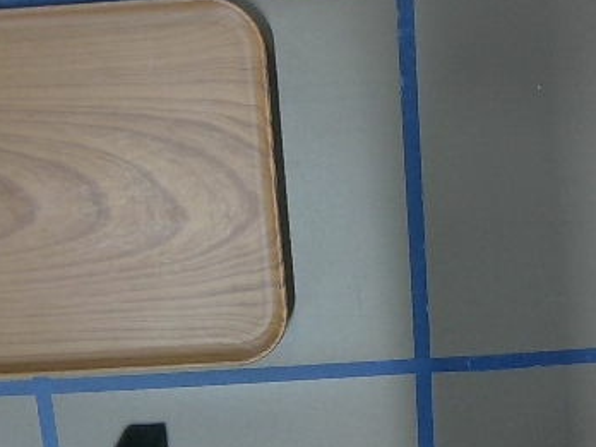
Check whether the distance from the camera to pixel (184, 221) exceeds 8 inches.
yes
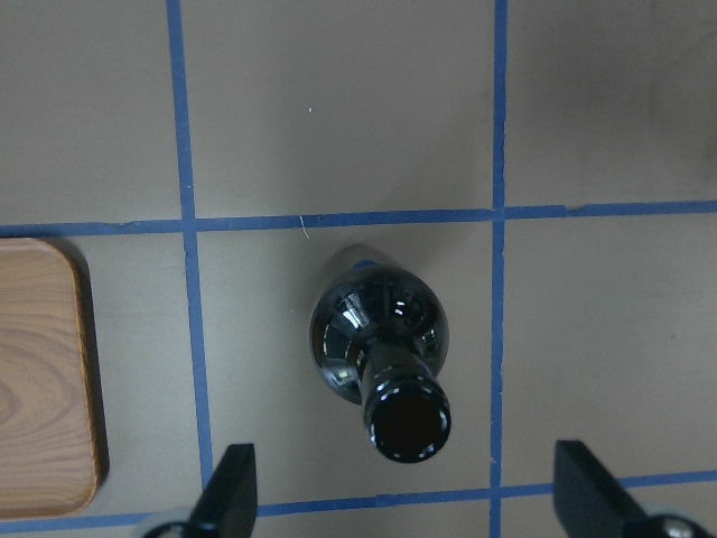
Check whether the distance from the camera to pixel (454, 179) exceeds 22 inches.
no
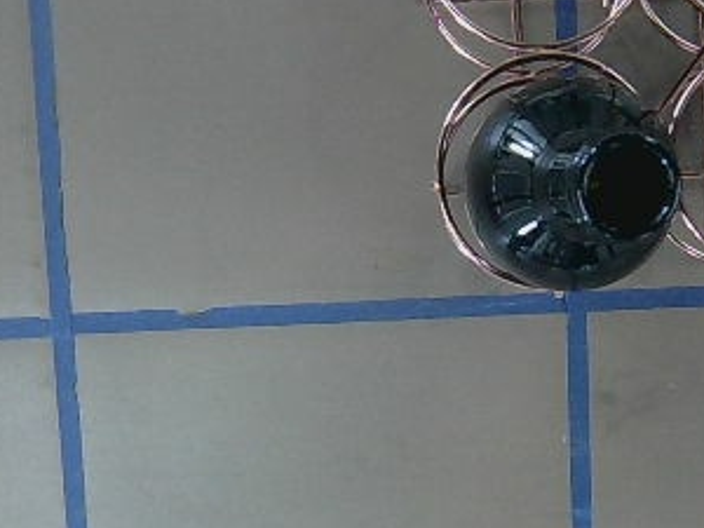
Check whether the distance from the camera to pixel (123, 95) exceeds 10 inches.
yes
